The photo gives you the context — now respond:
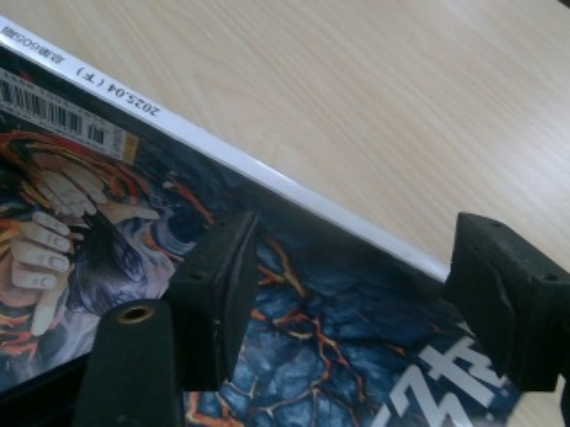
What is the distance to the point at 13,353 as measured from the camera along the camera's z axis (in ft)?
0.620

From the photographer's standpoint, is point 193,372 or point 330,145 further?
point 330,145

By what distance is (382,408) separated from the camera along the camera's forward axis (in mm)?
176

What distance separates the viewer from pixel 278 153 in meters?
0.254

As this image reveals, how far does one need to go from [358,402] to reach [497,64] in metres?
0.291

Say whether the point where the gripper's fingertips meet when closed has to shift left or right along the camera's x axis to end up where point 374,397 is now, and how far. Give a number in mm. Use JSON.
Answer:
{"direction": "right", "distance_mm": 23}

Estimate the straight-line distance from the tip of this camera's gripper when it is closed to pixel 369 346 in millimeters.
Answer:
93

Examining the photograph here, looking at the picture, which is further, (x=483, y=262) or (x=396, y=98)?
(x=396, y=98)

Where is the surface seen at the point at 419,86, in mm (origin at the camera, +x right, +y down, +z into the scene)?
(105, -99, 292)

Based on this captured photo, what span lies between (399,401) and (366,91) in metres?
0.211

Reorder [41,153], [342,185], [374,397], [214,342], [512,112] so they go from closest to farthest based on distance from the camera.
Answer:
[214,342] < [41,153] < [374,397] < [342,185] < [512,112]

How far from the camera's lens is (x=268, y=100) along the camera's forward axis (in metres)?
0.277

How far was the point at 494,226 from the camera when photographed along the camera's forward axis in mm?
89

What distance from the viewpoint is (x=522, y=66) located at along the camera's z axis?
0.312 metres

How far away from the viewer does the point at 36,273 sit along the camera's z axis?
0.192 metres

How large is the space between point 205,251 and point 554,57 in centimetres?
37.6

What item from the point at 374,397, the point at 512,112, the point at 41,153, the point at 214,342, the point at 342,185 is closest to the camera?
the point at 214,342

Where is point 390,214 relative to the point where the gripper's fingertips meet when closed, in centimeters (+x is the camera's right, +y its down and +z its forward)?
(4.7, -0.6, 12.5)

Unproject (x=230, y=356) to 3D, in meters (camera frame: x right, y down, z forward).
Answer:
(-0.011, 0.028, 0.078)

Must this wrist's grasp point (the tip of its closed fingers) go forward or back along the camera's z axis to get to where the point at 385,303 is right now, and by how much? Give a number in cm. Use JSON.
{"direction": "forward", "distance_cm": 4.8}

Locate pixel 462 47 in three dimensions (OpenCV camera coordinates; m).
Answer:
(0.153, -0.143, 0.319)

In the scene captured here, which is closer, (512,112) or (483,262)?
(483,262)

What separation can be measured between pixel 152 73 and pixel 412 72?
0.645 ft

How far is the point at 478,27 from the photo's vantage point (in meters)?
0.334

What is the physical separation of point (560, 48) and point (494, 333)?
364mm

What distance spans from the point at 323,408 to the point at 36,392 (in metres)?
0.140

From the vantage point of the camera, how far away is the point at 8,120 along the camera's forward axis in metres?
0.135
